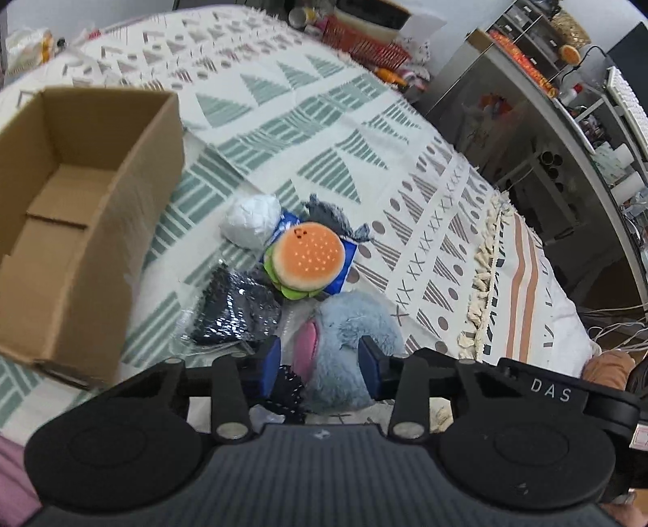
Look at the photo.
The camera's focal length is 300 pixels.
(1) what depth is point (355, 165) at
Answer in m. Digits only.
Solution: 0.35
(2) Along the viewing direction, how far away is point (216, 311)? Answer in m. Digits only.
Solution: 0.20
(3) How much distance separates the camera from point (333, 129)? Answer in m. Digits only.
Solution: 0.37
(4) At what distance from the camera does point (101, 72) appear? Answer in m. Digits only.
Solution: 0.25
(5) So how far away from us is point (400, 215) in this picture? Answer in m. Digits only.
Solution: 0.35
(6) which is deeper point (290, 418) or point (397, 91)
Solution: point (397, 91)
